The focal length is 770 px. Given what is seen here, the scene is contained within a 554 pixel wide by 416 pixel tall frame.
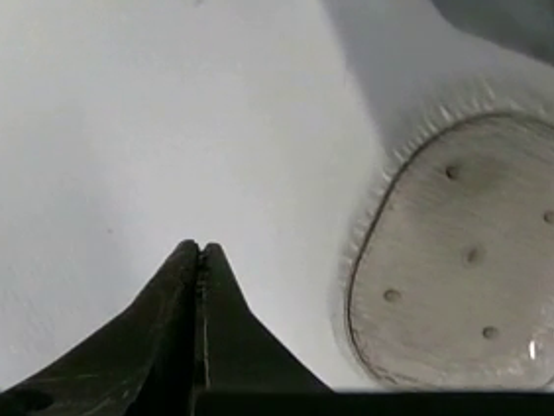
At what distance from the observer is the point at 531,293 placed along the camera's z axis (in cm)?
40.0

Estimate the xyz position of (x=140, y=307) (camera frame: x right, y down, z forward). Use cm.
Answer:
(-1.9, 1.4, 10.8)

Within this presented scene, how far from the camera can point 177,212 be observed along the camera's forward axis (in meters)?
0.325

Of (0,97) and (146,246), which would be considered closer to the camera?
(0,97)

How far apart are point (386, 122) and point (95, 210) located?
0.434 feet

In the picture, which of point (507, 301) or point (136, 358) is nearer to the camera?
point (136, 358)

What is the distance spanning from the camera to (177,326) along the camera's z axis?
10.0 centimetres

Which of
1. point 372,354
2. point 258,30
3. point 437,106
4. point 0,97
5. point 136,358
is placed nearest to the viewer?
point 136,358

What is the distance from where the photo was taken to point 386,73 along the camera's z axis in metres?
0.337

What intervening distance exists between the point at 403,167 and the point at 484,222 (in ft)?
0.179

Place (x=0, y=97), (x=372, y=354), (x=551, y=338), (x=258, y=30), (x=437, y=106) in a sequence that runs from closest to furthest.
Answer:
(x=0, y=97) → (x=258, y=30) → (x=437, y=106) → (x=372, y=354) → (x=551, y=338)

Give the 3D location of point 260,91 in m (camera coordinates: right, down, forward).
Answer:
(-0.007, -0.049, 0.321)

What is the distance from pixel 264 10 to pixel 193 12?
0.029 meters

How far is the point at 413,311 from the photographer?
14.96 inches

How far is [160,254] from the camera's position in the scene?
329 millimetres

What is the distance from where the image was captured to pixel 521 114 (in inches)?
14.41

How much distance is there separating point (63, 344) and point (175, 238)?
0.066 meters

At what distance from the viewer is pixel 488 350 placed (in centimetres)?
40.3

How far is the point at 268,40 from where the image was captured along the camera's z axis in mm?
315

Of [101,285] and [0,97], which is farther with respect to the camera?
[101,285]

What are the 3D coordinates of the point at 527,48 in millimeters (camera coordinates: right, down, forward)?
(89, -57, 277)

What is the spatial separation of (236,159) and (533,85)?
0.146 m

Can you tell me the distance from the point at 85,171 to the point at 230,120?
63 mm
